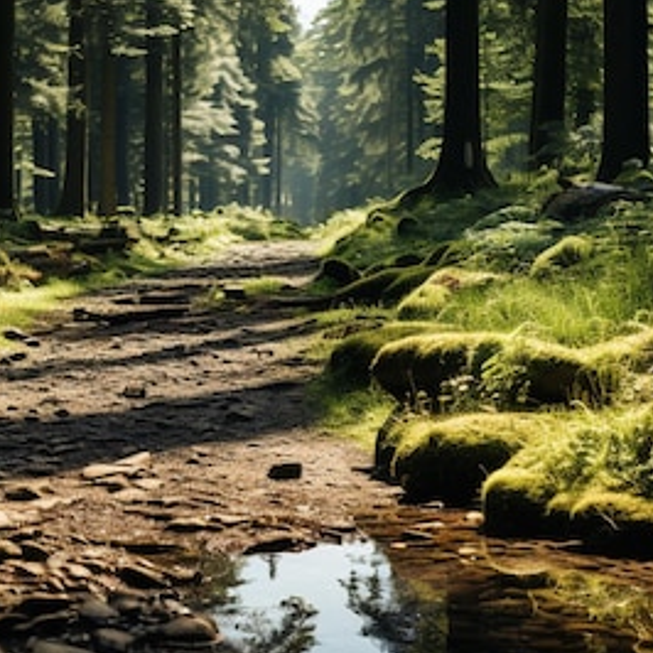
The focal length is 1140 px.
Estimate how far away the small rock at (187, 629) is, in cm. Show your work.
Edge pixels: (155, 631), (219, 631)
Actual span ≈ 22.2 cm
Span in pixels = 219 - 155 = 64 px
Distance from the camera = focal length * actual span / span in pixels = 1140 * 22.2 / 64 = 395.4 cm
